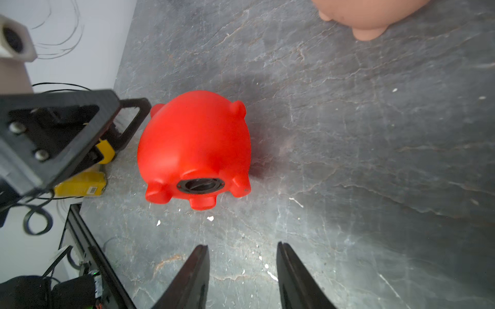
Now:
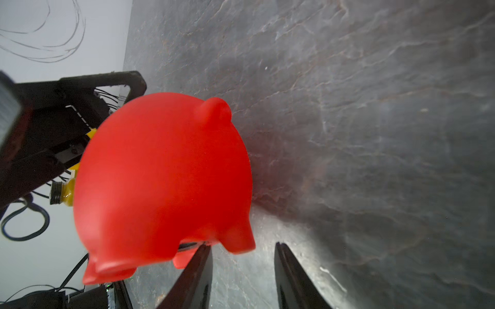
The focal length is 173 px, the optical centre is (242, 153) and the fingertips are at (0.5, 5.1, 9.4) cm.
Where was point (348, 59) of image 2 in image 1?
[304, 83]
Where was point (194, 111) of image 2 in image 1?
[229, 107]
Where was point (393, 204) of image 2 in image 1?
[324, 155]
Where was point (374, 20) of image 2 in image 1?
[316, 64]
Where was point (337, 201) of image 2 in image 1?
[298, 158]
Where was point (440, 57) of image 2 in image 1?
[342, 85]
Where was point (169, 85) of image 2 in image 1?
[174, 90]
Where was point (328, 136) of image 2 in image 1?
[293, 124]
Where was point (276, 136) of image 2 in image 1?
[263, 125]
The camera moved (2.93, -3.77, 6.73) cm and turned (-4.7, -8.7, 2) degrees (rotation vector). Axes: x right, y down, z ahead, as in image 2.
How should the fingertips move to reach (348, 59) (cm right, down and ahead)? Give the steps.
In image 1: (304, 83)
Lens distortion: small
With the camera's turn undone = (304, 83) rotated by (4.7, 8.7, -2) degrees = (336, 57)
Parallax in x = 336 − 348 = -12 px
Pixels from centre = 336 − 242 = 94 px
Depth = (focal length × move right − pixels from centre × move ahead) / parallax = (173 × 2.93 − 94 × 6.73) / (-12) = (506.89 − 632.62) / (-12) = -125.73 / (-12) = 10.5 cm
Right of the camera ≈ 6.5 cm
Down from the camera ≈ -5.3 cm
From the fingertips = (right, down, depth) − fingertips = (6.5, -5.3, 10.5) − (0.5, 5.1, 9.4) = (6.0, -10.4, 1.1) cm
Between the fingers? no
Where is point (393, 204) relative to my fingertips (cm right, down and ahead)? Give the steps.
In image 1: (324, 155)
Lens distortion: small
With the camera's turn undone = (324, 155) rotated by (4.7, 8.7, -2) degrees = (359, 137)
Parallax in y = 137 − 204 = -67 px
Pixels from centre = 137 − 153 = -16 px
Depth = (focal length × move down − pixels from centre × move ahead) / parallax = (173 × (-3.77) − (-16) × 6.73) / (-67) = (-652.21 − (-107.68)) / (-67) = -544.53 / (-67) = 8.1 cm
Right of the camera ≈ 7.1 cm
Down from the camera ≈ 2.2 cm
From the fingertips = (right, down, depth) − fingertips = (7.1, 2.2, 8.1) − (0.5, 5.1, 9.4) = (6.6, -2.9, -1.3) cm
Between the fingers? no
